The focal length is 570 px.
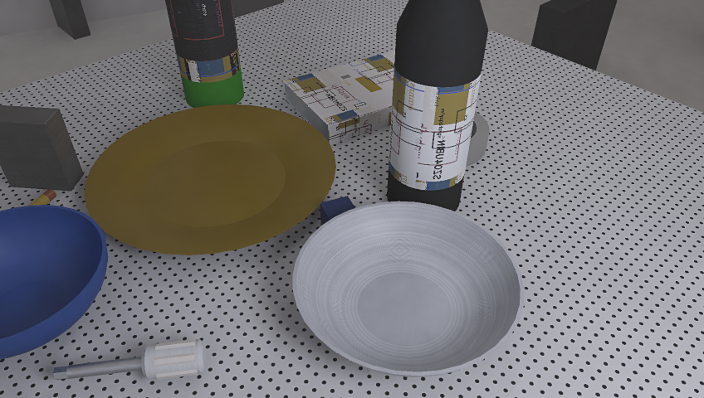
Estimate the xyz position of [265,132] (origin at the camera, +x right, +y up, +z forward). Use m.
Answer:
(-0.102, 0.078, 0.674)

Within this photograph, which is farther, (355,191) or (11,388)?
(355,191)

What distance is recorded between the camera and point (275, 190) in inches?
23.68

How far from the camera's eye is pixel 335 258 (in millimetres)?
505

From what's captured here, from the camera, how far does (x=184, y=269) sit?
52.0 cm

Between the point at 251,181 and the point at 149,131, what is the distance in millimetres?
148

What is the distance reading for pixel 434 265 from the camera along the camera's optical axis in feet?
1.692

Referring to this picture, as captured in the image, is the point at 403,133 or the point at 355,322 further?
the point at 403,133

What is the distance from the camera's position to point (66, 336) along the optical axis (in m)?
0.464

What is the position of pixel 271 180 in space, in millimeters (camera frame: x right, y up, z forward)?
(-86, 20, 614)

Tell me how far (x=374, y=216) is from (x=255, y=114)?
0.244 meters

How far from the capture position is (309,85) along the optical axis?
2.378 ft

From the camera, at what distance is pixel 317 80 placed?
2.416 ft

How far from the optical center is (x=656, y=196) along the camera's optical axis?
1.981 feet

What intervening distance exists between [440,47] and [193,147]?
33.2 centimetres

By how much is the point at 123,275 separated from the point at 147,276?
0.022 meters
